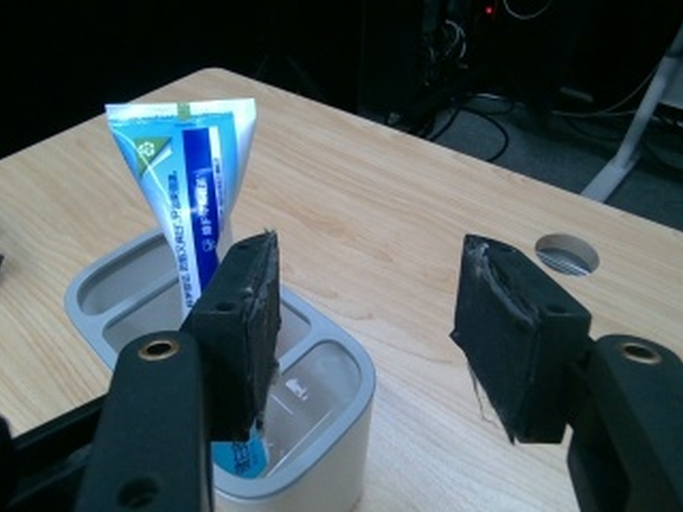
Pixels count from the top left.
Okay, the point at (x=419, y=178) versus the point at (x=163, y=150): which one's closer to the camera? the point at (x=163, y=150)
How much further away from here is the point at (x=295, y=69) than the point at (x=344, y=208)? 93.9 centimeters
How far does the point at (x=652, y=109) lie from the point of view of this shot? 139.4 centimeters
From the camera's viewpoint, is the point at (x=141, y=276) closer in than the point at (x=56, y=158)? yes
